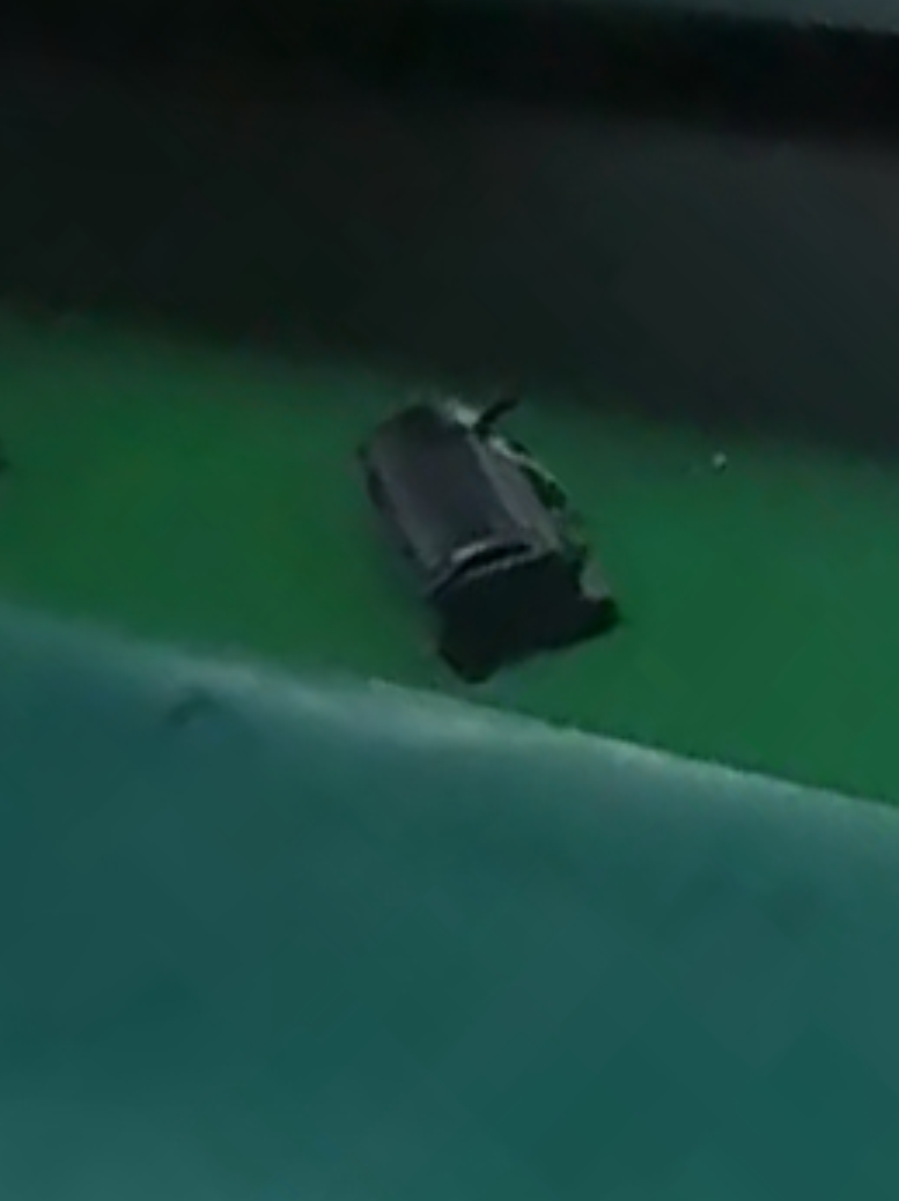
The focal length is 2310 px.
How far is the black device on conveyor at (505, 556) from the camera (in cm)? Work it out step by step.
Opposite edges: (419, 398), (536, 657)
Actual span ≈ 7.3 cm
Apparent span = sqrt((536 - 419)^2 + (657 - 398)^2) = 284 px
Distance from the camera = focal length * actual span / apparent span = 2310 * 7.3 / 284 = 59.4 cm
